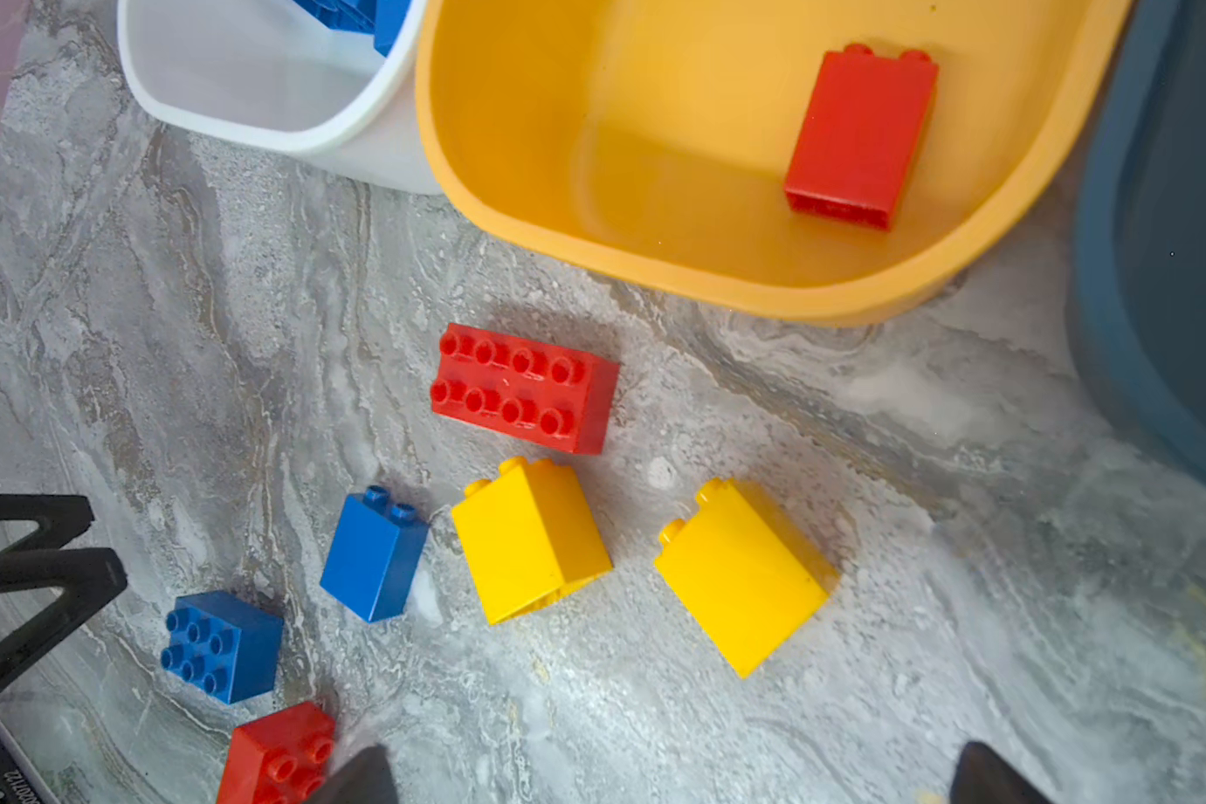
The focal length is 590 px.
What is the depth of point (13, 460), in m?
0.369
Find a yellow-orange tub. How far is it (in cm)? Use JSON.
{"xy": [620, 57], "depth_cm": 20.9}
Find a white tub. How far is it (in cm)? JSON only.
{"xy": [236, 68], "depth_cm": 25.3}
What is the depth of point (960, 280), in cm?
16.8
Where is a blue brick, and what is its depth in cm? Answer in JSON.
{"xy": [381, 533], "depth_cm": 22.8}
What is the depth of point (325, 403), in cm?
26.5
